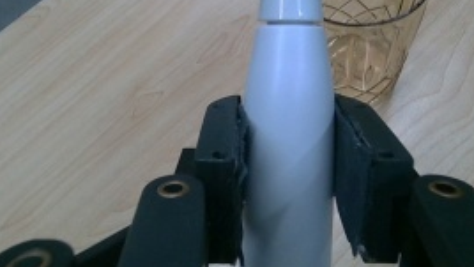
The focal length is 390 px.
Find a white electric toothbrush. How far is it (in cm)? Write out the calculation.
Pixel: (289, 101)
Edge pixels: (244, 105), (333, 107)
Size in pixels = √((333 - 244)² + (107 - 105)²) = 89 px
True size ≈ 2.2 cm
Distance from the camera = focal length · true size / size in pixels = 390 · 2.2 / 89 = 9.6 cm
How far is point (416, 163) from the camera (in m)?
0.253
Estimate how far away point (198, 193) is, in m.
0.070
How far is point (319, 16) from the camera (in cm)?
9.4
